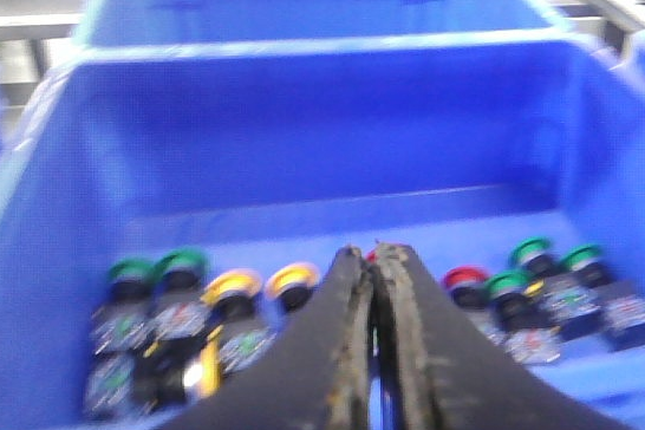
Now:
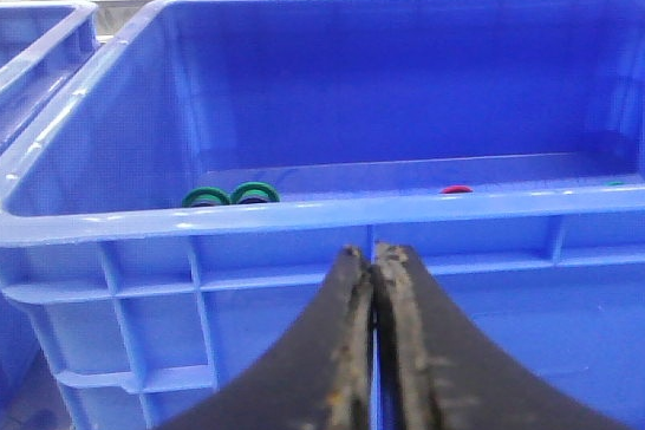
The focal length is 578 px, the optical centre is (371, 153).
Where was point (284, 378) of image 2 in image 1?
on the gripper
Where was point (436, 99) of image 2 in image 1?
[366, 143]
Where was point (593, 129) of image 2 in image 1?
[517, 163]
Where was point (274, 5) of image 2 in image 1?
[196, 62]
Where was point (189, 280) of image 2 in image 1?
out of view
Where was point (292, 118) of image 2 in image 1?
[219, 166]
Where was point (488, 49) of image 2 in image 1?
[417, 96]
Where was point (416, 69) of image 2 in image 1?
[346, 117]
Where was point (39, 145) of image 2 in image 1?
out of view
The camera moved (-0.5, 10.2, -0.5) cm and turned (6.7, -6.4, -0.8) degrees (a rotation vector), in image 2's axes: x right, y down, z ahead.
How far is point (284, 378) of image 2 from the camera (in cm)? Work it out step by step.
Same point in image 1: it moves with the camera, so can't triangulate
Depth ≈ 7.0 cm
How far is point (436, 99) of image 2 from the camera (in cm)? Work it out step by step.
Same point in image 1: (366, 143)
Lens distortion: small
Without the rotation = (366, 143) rotated by (-6.7, 6.4, 0.8) degrees = (431, 211)
Disparity in y = 211 - 99 = 112 px
Pixels from centre = 211 - 153 = 58 px
Depth = (focal length · move down - pixels from centre · move ahead) / disparity = (578 · 10.2 - 58 · (-0.5)) / 112 = (5895.6 - (-29)) / 112 = 5924.6 / 112 = 52.9 cm
